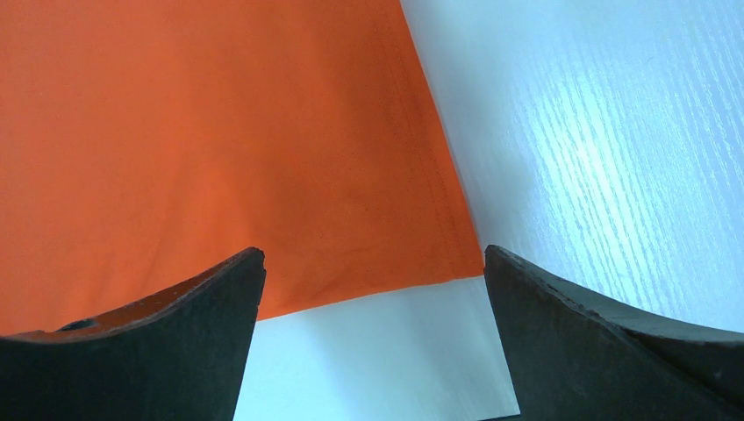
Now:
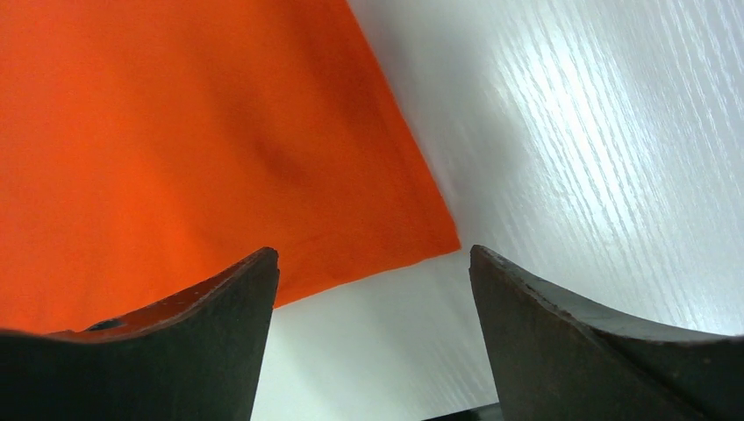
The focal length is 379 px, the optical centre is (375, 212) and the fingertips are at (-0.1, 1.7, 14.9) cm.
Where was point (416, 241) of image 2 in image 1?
[448, 262]
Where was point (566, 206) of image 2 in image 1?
[587, 239]
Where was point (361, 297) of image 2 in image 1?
[397, 308]
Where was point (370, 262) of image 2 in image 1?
[406, 276]
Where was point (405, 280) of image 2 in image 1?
[436, 296]
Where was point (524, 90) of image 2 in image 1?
[560, 140]
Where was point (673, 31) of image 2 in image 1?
[684, 106]
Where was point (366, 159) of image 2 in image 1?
[413, 184]
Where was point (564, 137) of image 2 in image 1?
[590, 180]
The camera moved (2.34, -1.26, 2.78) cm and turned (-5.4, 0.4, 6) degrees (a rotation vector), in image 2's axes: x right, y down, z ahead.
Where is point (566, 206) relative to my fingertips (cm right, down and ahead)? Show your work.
In image 1: (587, 239)
Lens distortion: small
Without the rotation = (587, 239) rotated by (5.4, -0.4, -6) degrees = (583, 181)
Shift in y = 181 - 206 = -25 px
Pixels from centre = 181 - 212 = -31 px
Depth = (focal length * move down - pixels from centre * move ahead) / shift = (379 * (-1.26) - (-31) * 2.78) / (-25) = (-477.54 - (-86.18)) / (-25) = -391.36 / (-25) = 15.7 cm
Right of the camera = (x - centre x) * depth / focal length = (566 - 375) * 15.7 / 379 = 7.9 cm
Down from the camera = (y - centre y) * depth / focal length = (206 - 212) * 15.7 / 379 = -0.2 cm
Offset = (right, down, depth) - fingertips = (7.9, -0.2, 15.7) - (-0.1, 1.7, 14.9) = (8.0, -1.9, 0.8) cm
Between the fingers? no
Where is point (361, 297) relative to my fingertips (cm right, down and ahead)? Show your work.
In image 1: (397, 308)
Lens distortion: small
Without the rotation = (397, 308) rotated by (5.4, -0.4, -6) degrees = (402, 268)
Shift in x = 402 - 361 = 41 px
Pixels from centre = 402 - 375 = 27 px
Depth = (focal length * move right - pixels from centre * move ahead) / shift = (379 * 2.34 - 27 * 2.78) / 41 = (886.86 - 75.06) / 41 = 811.8 / 41 = 19.8 cm
Right of the camera = (x - centre x) * depth / focal length = (361 - 375) * 19.8 / 379 = -0.7 cm
Down from the camera = (y - centre y) * depth / focal length = (297 - 212) * 19.8 / 379 = 4.4 cm
Offset = (right, down, depth) - fingertips = (-0.7, 4.4, 19.8) - (-0.1, 1.7, 14.9) = (-0.6, 2.7, 4.9) cm
Between the fingers? no
